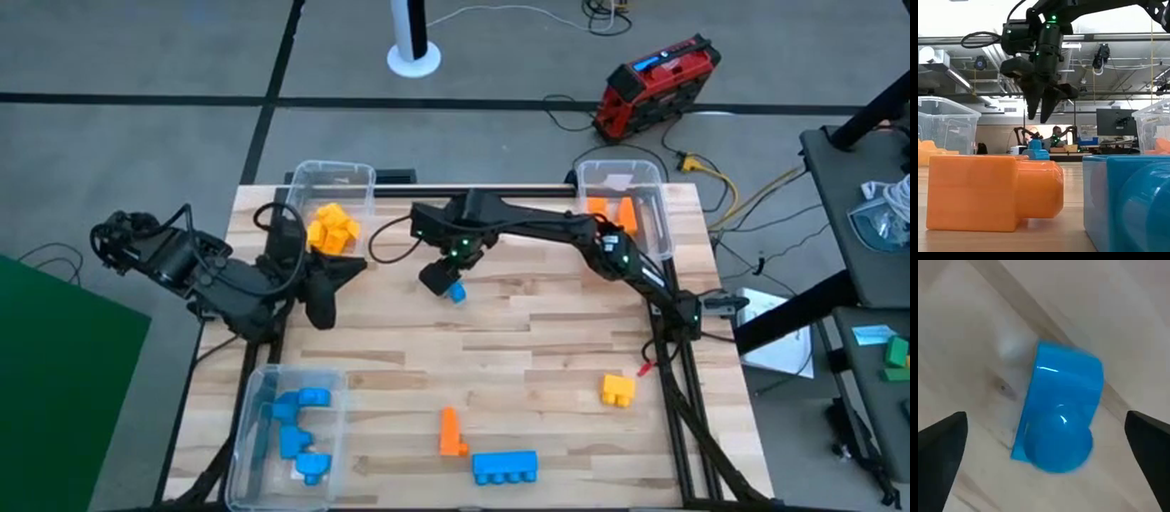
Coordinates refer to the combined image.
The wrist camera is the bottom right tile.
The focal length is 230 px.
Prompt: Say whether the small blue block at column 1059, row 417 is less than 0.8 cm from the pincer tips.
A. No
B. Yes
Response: A.

